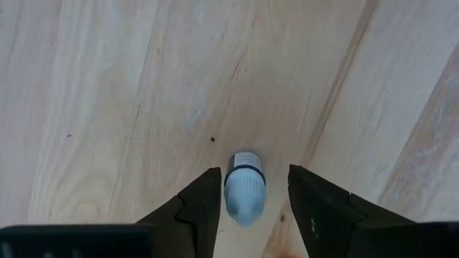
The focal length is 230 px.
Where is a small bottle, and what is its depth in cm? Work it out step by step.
Pixel: (244, 179)
Edge pixels: (224, 188), (265, 188)
Size in pixels = 265 - 224 = 41 px
True size ~ 1.7 cm
Distance from the camera = focal length * true size / size in pixels = 230 * 1.7 / 41 = 9.5 cm
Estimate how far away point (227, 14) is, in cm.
10.9
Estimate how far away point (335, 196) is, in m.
0.072
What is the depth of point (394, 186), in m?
0.120
